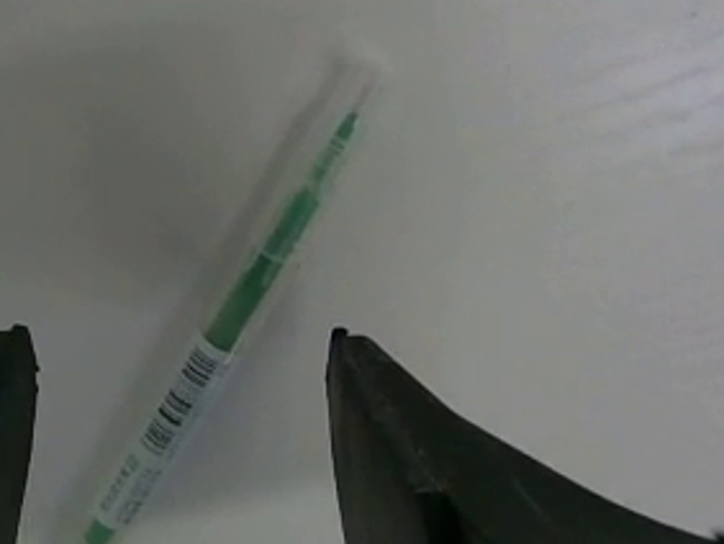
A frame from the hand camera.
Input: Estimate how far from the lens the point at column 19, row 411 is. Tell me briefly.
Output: About 138 mm from the camera.
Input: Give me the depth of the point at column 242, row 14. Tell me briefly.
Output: Maybe 145 mm.
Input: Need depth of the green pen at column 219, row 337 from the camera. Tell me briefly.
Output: That's 174 mm.
